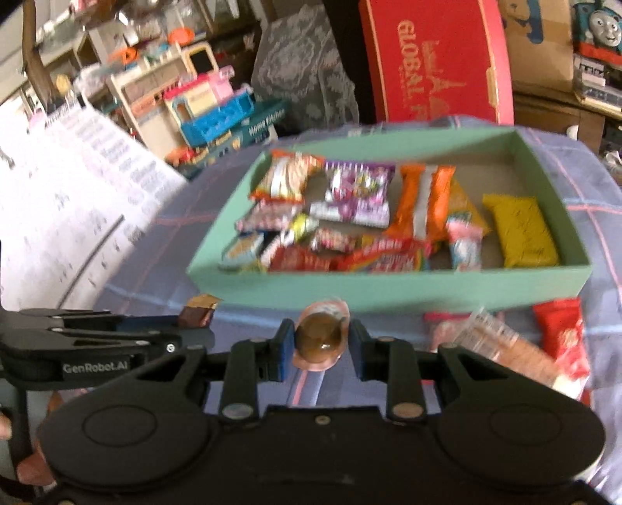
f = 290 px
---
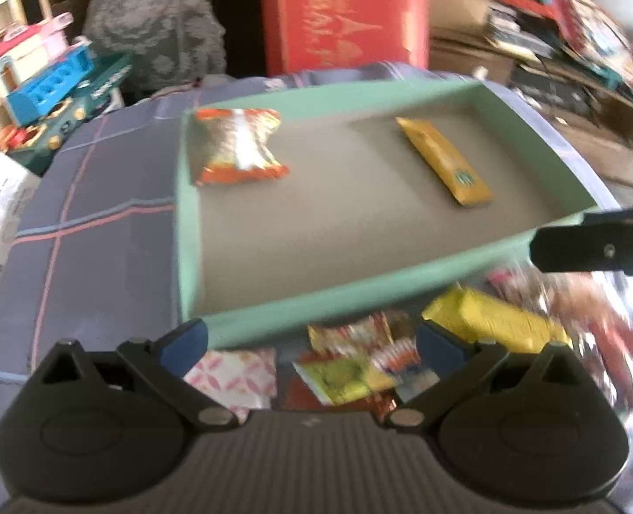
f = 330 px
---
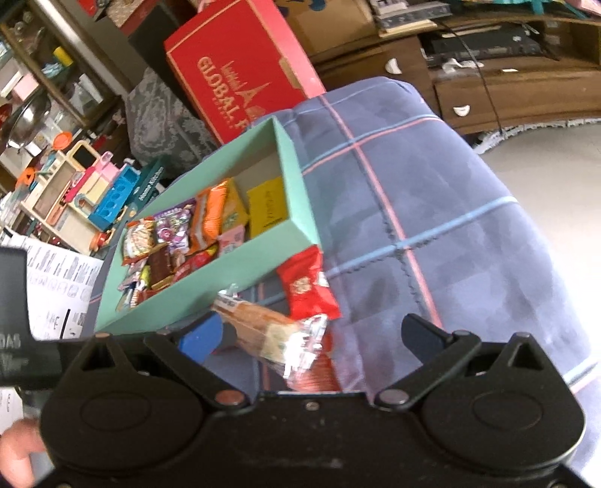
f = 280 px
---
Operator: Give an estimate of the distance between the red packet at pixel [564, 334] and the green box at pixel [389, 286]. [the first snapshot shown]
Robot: ~0.155 meters.
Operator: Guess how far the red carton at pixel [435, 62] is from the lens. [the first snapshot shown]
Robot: ~0.506 meters.
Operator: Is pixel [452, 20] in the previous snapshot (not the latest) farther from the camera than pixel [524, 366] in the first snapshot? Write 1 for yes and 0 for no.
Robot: 1
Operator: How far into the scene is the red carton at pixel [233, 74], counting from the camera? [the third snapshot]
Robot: ~0.596 meters.
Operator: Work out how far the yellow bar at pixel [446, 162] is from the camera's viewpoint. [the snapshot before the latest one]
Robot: ~0.311 meters.
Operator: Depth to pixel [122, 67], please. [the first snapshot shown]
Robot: ~0.658 meters.
